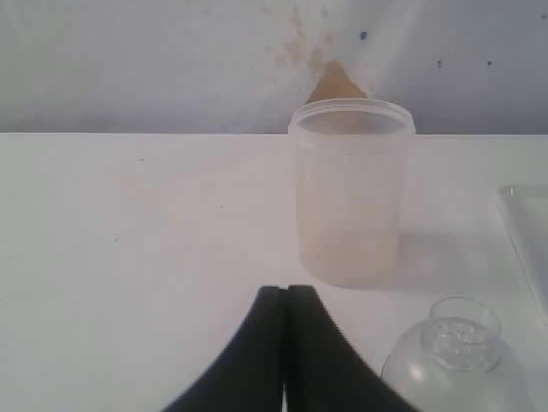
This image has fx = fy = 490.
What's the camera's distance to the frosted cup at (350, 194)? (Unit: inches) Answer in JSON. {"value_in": 14.4}
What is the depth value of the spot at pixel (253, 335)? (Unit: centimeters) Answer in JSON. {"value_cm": 9.1}
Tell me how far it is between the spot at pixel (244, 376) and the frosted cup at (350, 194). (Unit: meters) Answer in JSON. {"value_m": 0.296}
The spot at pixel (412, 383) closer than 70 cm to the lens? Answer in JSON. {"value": true}
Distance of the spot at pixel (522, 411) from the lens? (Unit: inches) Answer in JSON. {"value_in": 11.2}
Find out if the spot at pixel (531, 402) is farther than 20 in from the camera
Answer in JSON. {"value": false}
